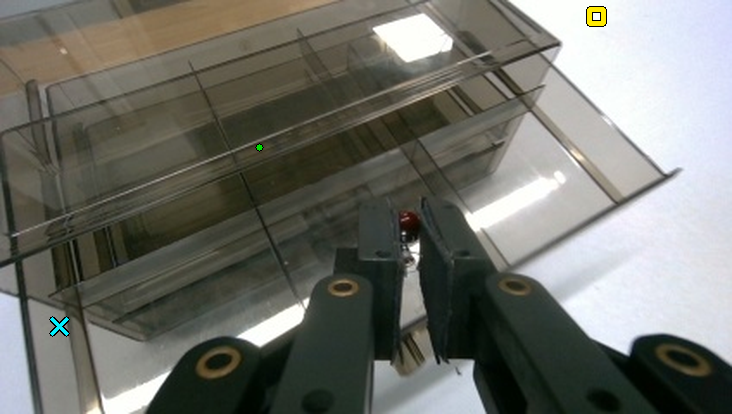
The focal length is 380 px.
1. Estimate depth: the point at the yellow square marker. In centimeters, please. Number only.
35.5
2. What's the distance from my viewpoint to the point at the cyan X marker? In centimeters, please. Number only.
12.6
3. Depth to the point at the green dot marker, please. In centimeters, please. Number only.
14.1
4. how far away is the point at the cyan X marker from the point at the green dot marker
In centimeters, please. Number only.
9.1
